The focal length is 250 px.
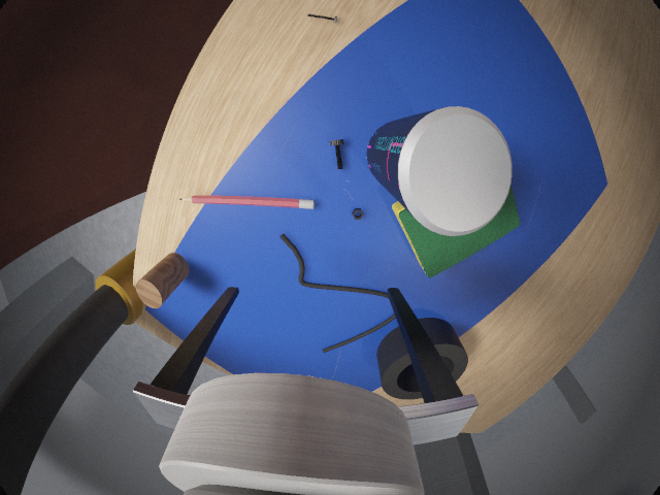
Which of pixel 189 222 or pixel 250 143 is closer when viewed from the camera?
pixel 250 143

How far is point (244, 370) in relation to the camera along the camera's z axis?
34.2 centimetres

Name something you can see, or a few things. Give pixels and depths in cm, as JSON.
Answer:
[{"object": "bolt", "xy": [337, 152], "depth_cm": 20.9}, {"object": "cylinder", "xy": [162, 279], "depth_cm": 21.8}, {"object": "pencil", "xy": [251, 201], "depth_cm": 22.7}, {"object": "nut", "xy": [358, 217], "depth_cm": 23.8}, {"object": "can", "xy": [443, 167], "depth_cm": 10.4}]

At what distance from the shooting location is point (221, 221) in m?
0.24

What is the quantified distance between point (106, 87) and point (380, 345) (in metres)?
0.66

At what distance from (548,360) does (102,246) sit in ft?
7.39

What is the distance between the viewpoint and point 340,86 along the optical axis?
0.626ft

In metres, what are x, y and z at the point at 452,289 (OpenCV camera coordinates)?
(0.146, 0.050, 0.275)

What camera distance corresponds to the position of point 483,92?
0.18m

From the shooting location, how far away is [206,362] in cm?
34.4

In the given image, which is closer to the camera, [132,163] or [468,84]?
[468,84]

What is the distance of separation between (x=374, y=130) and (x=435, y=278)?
0.568 ft

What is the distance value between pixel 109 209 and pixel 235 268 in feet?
5.16

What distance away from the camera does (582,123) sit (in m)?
0.18

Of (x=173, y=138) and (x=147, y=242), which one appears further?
(x=147, y=242)

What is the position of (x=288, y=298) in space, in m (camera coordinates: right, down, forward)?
(-0.048, 0.058, 0.282)

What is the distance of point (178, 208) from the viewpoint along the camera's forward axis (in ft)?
0.79

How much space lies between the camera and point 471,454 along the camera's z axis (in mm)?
807
